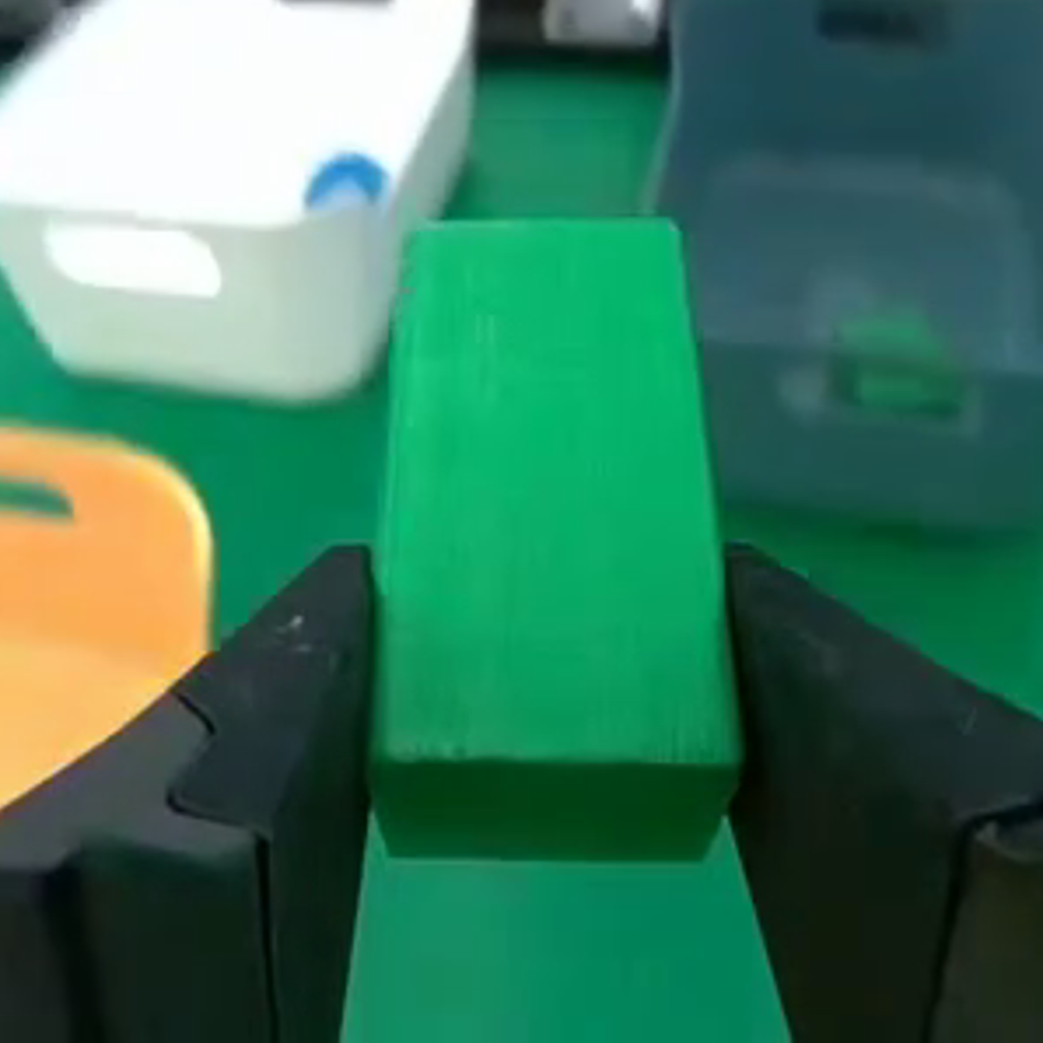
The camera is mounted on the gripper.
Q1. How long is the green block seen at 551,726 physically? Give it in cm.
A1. Around 6.1 centimeters long.

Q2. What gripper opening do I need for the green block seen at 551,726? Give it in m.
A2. 0.029 meters

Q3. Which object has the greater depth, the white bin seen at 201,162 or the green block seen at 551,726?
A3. The more distant is the white bin.

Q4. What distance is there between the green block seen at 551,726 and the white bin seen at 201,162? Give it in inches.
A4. Just about 15.9 inches.

